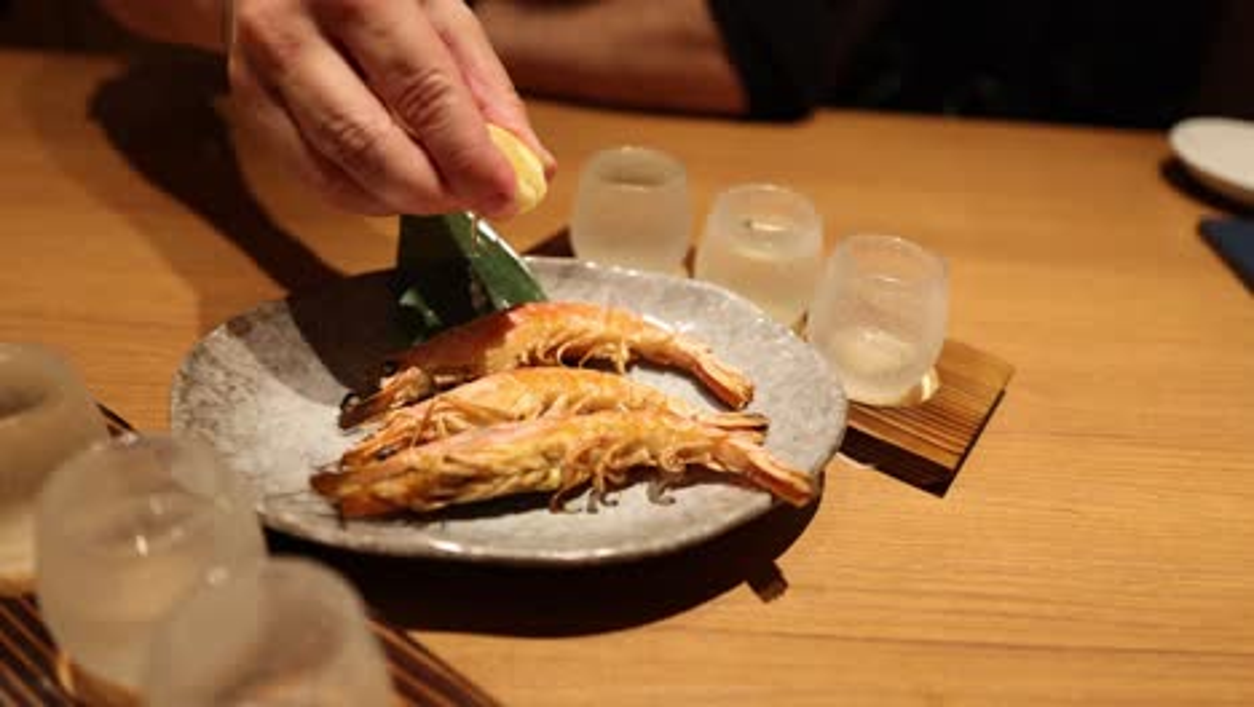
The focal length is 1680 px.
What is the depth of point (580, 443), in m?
0.514
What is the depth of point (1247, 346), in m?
0.679
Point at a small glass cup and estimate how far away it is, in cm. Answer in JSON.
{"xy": [135, 544], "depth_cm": 43.6}
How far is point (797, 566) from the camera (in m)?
0.519
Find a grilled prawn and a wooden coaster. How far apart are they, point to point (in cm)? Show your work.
Grilled prawn: at (553, 461), depth ≈ 51.1 cm
Wooden coaster: at (931, 421), depth ≈ 58.0 cm
Offset in the image plane ≈ 12.8 cm
Depth offset = 58.0 − 51.1 = 6.9 cm
Total distance = √(offset in the image plane² + depth offset²) = √(12.8² + 6.9²) = 14.5 cm
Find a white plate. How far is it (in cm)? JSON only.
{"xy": [355, 333], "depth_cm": 58.8}
